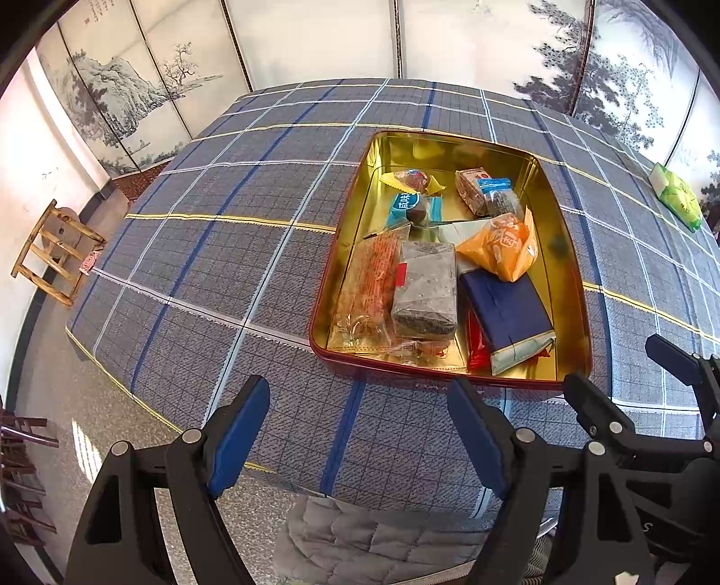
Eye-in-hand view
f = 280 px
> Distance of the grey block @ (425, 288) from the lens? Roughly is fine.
151 mm
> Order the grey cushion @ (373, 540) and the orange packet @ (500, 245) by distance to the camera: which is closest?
the orange packet
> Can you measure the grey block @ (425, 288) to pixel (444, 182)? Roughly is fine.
176 mm
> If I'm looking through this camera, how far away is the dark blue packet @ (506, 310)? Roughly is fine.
162 mm
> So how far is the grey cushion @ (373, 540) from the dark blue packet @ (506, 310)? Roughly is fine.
239 mm
